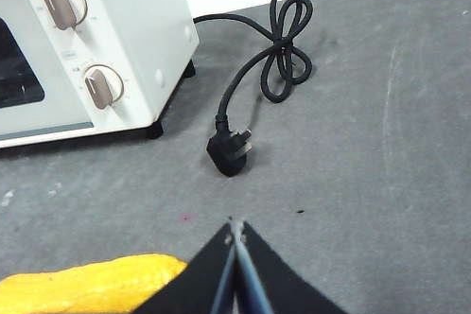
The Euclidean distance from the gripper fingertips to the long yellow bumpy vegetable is fourteen centimetres.
